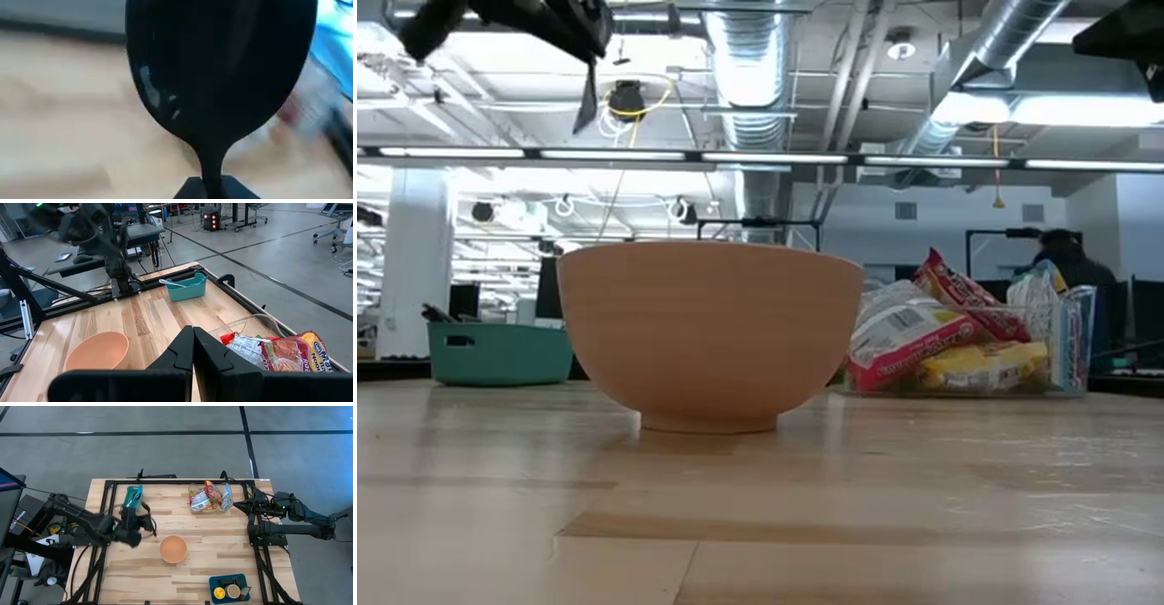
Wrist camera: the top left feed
Looking at the spot at pixel (243, 22) and the spot at pixel (87, 27), the one further back is the spot at pixel (87, 27).
Looking at the spot at pixel (301, 183) and the black spoon at (218, 34), the one further back is the spot at pixel (301, 183).
Looking at the spot at pixel (345, 130) and the spot at pixel (155, 75), the one further back is the spot at pixel (345, 130).
Straight-line distance, the spot at pixel (146, 27) to the spot at pixel (301, 183): 53 centimetres.
Seen from the camera, the spot at pixel (244, 82) lies at a depth of 9 centimetres.
The range from the camera to the spot at pixel (146, 27) is 10 centimetres.
